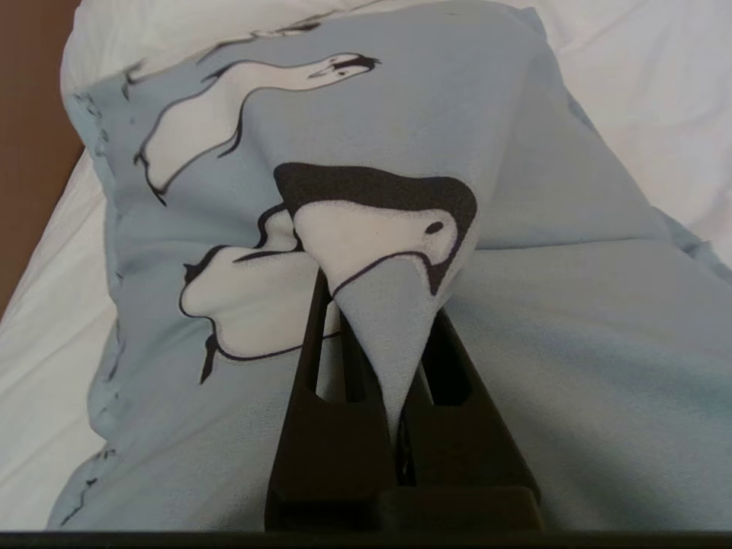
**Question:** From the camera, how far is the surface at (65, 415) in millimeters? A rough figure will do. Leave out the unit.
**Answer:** 495

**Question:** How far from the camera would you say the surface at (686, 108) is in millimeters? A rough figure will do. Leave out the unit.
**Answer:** 527

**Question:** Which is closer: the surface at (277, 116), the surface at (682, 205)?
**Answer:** surface at (277, 116)

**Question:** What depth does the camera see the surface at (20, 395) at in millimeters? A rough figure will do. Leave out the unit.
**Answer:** 525

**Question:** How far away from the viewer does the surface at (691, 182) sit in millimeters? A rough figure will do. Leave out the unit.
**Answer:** 476

